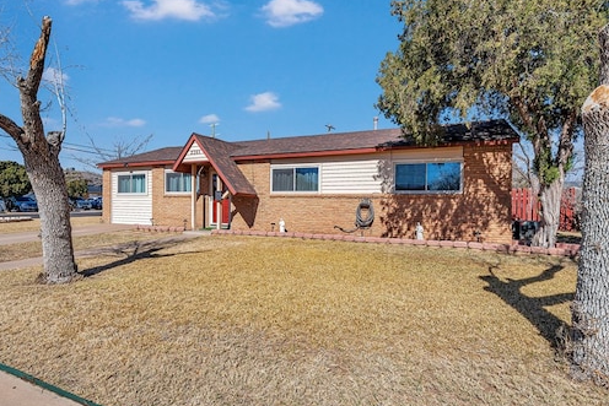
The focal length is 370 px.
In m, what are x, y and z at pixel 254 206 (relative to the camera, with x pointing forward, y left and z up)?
(14.89, 2.04, -0.16)

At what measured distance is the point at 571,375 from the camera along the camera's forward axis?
3.28 meters

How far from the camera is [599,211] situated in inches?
134

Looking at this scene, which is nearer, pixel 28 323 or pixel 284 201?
pixel 28 323

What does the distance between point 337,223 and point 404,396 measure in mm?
10465

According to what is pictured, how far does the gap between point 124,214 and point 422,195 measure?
14545 millimetres

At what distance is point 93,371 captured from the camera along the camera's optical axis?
330cm

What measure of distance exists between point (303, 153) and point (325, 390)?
11.2 m

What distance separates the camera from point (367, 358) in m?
3.61

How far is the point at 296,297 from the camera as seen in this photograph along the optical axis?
5.69m

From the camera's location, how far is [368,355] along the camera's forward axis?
3698 mm

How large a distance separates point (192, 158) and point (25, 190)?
27.7 meters

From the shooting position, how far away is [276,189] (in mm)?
14603

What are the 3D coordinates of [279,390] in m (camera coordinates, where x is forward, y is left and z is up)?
(3.03, 0.21, -1.57)

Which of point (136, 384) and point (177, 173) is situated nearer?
point (136, 384)

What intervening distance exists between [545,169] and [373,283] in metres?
6.59

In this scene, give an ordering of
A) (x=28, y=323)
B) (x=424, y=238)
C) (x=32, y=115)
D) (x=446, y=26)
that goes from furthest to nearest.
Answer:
(x=424, y=238) → (x=446, y=26) → (x=32, y=115) → (x=28, y=323)

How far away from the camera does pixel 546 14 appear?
331 inches

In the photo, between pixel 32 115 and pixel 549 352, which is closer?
pixel 549 352

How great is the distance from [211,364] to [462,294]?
4212 mm

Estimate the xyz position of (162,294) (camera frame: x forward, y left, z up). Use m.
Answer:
(5.74, 2.26, -1.46)

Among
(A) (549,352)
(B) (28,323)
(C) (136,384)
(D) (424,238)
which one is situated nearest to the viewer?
(C) (136,384)

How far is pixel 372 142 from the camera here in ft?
43.3
